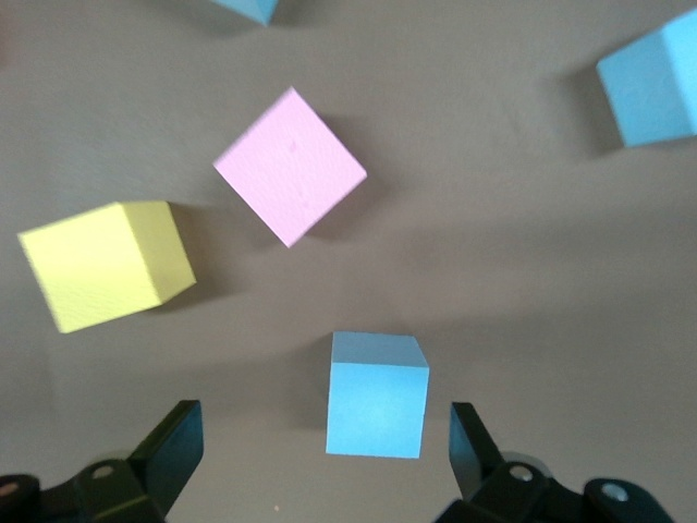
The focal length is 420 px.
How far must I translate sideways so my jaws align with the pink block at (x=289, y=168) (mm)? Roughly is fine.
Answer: left 24
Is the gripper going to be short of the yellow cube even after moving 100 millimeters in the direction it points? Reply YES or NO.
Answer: NO
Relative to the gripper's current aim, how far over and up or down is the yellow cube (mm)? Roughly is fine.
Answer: left 125; up 58
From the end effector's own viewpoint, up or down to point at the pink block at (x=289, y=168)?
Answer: up
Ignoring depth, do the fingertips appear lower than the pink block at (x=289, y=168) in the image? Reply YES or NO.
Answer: YES
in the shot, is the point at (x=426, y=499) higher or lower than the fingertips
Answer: lower
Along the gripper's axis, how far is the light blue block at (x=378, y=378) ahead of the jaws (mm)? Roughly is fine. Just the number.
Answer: 89
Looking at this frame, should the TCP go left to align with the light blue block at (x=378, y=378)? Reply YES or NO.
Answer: NO
